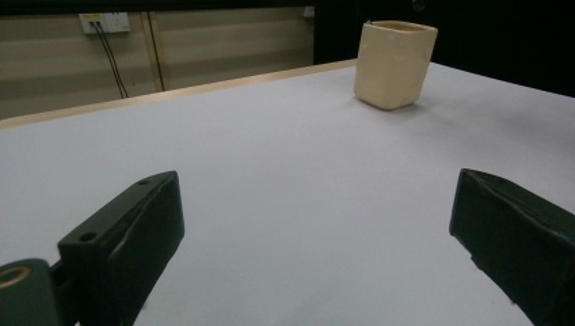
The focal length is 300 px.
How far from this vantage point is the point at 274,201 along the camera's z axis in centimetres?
25.5

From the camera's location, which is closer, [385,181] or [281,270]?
[281,270]

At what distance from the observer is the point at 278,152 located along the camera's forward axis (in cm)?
32.1

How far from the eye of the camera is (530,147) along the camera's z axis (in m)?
0.35

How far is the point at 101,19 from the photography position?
116.2 centimetres

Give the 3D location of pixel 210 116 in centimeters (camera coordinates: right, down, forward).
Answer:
(-10.2, -6.2, 38.9)

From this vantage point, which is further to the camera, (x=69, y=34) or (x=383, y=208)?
(x=69, y=34)

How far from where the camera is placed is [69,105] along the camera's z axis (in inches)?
48.36

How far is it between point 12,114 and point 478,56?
1.66m

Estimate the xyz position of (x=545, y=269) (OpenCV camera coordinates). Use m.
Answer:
(0.051, 0.021, 0.058)

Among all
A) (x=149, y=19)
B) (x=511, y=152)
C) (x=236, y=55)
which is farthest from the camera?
(x=236, y=55)

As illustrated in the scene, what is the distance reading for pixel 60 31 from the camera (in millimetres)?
1107

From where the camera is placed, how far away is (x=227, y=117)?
388 mm

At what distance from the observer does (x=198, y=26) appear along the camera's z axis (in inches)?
55.35

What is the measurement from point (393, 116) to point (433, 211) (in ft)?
0.64

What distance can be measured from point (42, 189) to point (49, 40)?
1.19 metres

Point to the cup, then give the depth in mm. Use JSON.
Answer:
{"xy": [393, 64], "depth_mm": 384}

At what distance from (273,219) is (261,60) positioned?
158.5 centimetres
